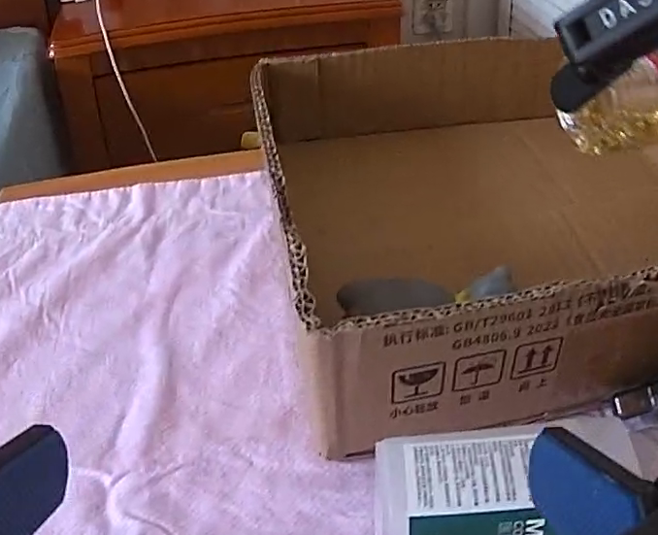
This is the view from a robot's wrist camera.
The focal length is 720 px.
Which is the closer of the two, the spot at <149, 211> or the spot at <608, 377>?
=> It's the spot at <608, 377>.
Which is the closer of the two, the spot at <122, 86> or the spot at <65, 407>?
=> It's the spot at <65, 407>.
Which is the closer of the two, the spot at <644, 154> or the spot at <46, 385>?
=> It's the spot at <46, 385>.
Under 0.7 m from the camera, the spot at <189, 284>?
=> Yes
